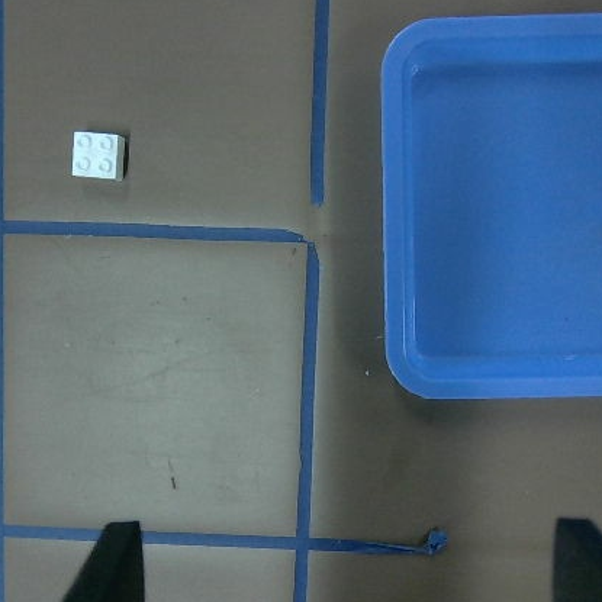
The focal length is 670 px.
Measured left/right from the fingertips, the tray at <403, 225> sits 5.8 cm right.
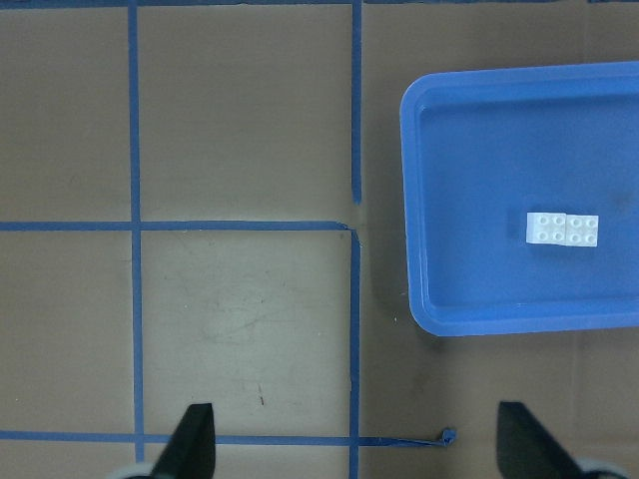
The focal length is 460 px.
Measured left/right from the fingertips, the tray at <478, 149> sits 15.1 cm right.
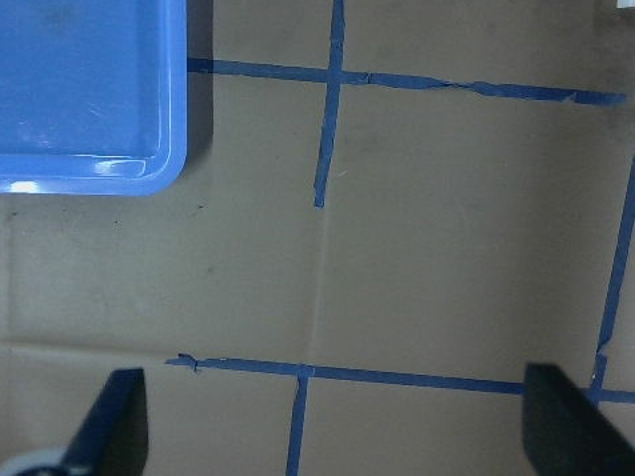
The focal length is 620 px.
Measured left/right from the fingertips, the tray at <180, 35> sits 8.6 cm left.
